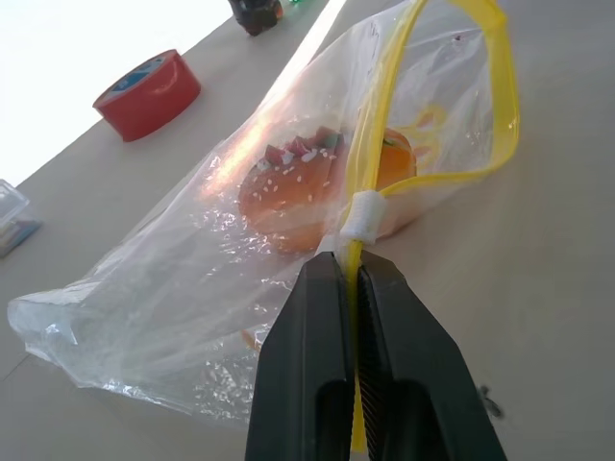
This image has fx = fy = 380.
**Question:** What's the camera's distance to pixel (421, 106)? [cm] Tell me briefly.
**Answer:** The camera is separated from pixel (421, 106) by 20.7 centimetres.

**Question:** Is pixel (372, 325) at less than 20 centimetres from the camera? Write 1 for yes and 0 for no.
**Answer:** 1

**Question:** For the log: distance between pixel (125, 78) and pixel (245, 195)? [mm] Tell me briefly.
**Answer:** Measured point to point, pixel (125, 78) and pixel (245, 195) are 379 millimetres apart.

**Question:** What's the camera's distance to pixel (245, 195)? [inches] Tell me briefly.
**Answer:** The estimated depth of pixel (245, 195) from the camera is 7.1 inches.

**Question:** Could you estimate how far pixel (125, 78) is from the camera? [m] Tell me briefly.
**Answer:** Along the camera's viewing axis, pixel (125, 78) is 0.461 metres out.

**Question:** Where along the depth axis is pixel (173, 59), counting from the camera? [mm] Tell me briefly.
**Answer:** From where the picture was taken, pixel (173, 59) is about 422 millimetres away.

